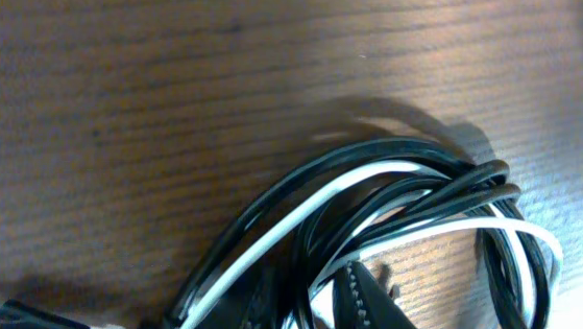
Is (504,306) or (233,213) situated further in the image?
(504,306)

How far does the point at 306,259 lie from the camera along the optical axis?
9.1 cm

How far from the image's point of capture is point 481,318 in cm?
13.4

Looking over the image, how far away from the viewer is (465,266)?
0.123m

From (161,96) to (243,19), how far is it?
0.084 feet

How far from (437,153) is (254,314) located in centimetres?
6.7

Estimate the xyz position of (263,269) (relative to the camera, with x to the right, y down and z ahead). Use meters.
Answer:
(-0.007, 0.028, 0.089)

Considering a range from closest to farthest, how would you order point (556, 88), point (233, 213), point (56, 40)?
point (56, 40) < point (233, 213) < point (556, 88)

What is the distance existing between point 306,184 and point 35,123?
0.204ft

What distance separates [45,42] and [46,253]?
0.046 metres

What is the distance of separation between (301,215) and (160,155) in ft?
0.123

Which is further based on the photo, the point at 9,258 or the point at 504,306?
the point at 504,306

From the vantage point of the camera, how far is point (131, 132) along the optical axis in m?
0.077

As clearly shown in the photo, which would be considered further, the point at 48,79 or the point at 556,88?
the point at 556,88

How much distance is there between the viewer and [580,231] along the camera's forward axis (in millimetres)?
143

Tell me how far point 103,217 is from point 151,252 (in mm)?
14

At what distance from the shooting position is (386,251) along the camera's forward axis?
0.109 metres

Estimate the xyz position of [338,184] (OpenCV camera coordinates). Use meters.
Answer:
(0.012, 0.005, 0.089)

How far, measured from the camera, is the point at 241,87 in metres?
0.082

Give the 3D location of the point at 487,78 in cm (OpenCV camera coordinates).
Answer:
(6.2, -2.7, 10.4)

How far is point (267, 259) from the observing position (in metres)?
0.094

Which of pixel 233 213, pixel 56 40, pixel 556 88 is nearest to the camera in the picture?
pixel 56 40

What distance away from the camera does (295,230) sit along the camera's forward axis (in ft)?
0.306
